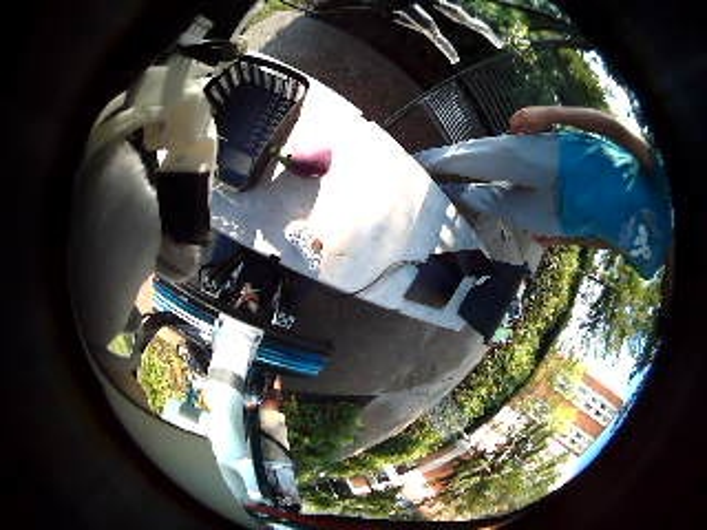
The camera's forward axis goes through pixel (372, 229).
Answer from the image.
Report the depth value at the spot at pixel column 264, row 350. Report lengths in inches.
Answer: Approximately 15.0 inches.
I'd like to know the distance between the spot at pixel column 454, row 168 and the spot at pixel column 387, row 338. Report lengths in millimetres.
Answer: That's roughly 1511 millimetres.
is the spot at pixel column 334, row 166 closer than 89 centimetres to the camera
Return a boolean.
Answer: true
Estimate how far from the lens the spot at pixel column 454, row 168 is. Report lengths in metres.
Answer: The spot at pixel column 454, row 168 sits about 0.602 metres away.
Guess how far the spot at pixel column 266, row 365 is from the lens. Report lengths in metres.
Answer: It's roughly 0.392 metres from the lens.
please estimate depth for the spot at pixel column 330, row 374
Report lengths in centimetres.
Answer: Somewhere near 135.3 centimetres.
